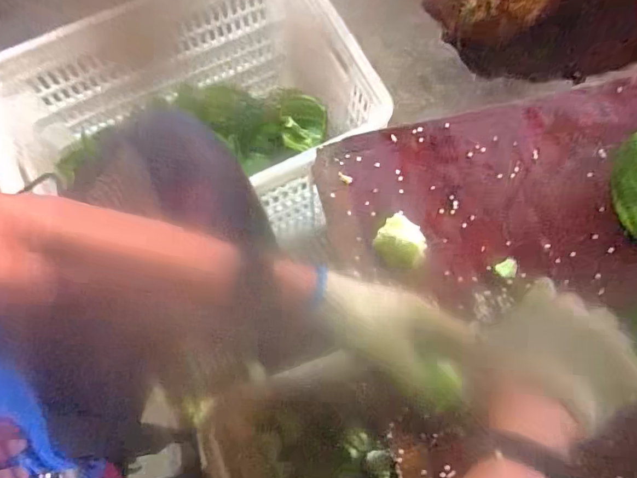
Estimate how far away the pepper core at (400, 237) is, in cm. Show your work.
Opposite edges: (379, 227), (423, 263)
Real size ≈ 5.8 cm
Size in the image = √((423 - 379)² + (263 - 227)²) = 57 px
Focal length ≈ 420 px
Depth = focal length · real size / size in the image = 420 · 5.8 / 57 = 42.7 cm
